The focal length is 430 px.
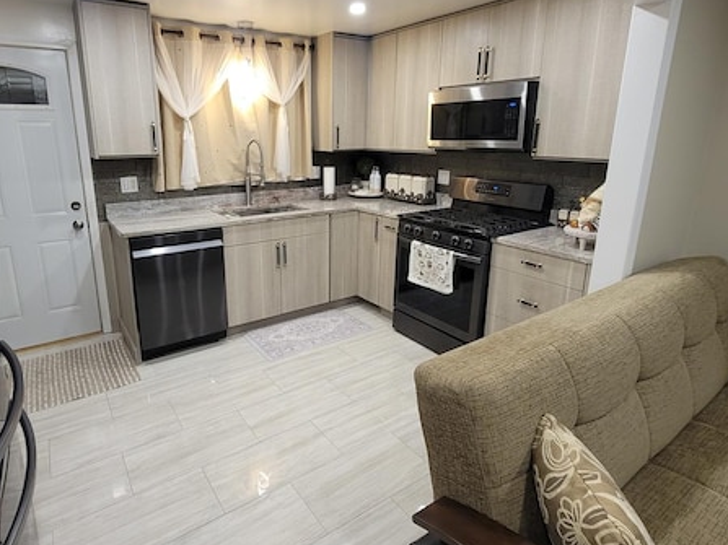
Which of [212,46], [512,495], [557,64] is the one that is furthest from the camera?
[212,46]

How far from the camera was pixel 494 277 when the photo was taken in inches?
110

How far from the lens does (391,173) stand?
4189mm

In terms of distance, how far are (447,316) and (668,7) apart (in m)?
2.00

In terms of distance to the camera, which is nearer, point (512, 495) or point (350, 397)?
point (512, 495)

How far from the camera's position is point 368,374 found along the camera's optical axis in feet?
9.63

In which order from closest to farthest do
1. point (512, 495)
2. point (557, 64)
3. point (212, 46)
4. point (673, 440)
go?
point (512, 495)
point (673, 440)
point (557, 64)
point (212, 46)

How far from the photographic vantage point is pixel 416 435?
7.90 feet

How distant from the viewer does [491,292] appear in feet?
9.31

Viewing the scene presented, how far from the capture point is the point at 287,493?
6.46 feet

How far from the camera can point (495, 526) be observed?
42.8 inches

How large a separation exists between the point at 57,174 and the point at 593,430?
11.1 ft

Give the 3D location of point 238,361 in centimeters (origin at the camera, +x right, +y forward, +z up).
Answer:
(-92, 301, -63)

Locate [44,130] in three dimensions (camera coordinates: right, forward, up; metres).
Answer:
(-2.25, 2.66, 1.00)

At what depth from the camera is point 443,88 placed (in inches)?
122

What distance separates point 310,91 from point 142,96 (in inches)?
59.9

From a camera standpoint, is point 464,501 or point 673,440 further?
point 673,440

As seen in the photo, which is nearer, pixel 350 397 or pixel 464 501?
pixel 464 501

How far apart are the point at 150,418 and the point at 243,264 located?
126 centimetres

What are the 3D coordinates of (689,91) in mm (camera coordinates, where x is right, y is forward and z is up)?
(1512, 2162, 868)

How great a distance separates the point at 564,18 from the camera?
2.49 metres

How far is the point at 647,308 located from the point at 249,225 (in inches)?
96.1

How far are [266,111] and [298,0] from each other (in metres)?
1.10
